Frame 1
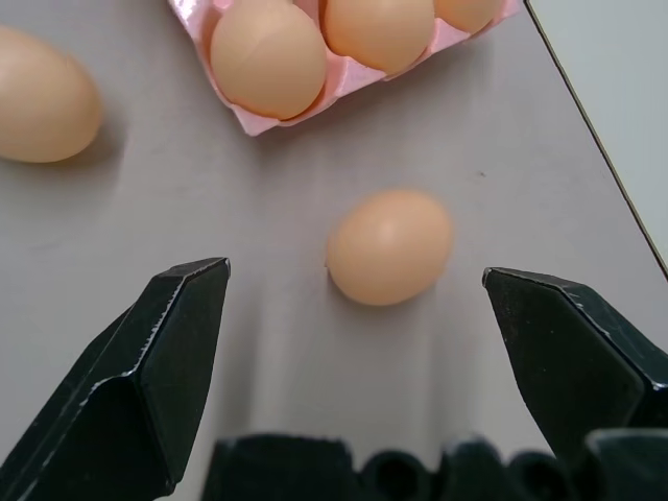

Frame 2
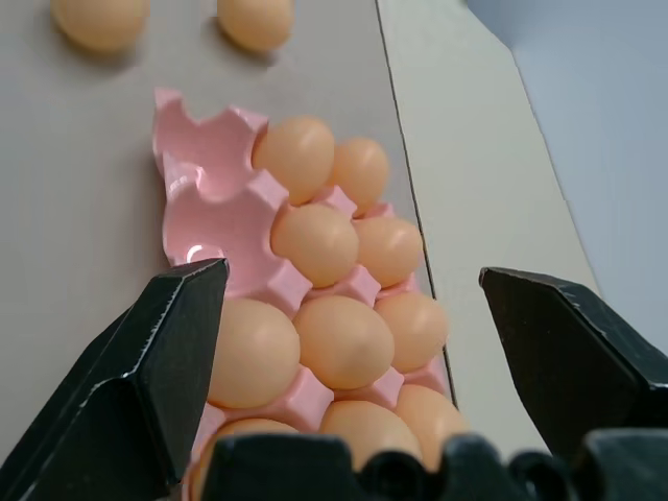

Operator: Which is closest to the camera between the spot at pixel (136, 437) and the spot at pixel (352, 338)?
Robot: the spot at pixel (136, 437)
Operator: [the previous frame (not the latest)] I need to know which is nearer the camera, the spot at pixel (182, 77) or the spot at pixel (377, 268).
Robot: the spot at pixel (377, 268)
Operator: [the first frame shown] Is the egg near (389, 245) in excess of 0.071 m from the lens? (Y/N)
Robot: Y
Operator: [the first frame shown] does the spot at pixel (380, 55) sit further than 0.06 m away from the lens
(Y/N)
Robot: Y
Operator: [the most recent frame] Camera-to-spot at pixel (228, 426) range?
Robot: 0.135 m
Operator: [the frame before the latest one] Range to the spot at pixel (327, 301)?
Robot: 0.154 m
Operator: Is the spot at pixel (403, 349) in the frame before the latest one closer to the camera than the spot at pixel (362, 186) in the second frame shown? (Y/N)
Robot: Y
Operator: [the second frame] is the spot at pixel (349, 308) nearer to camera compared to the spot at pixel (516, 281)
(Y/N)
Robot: N
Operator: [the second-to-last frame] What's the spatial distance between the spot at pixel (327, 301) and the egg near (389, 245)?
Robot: 0.035 m
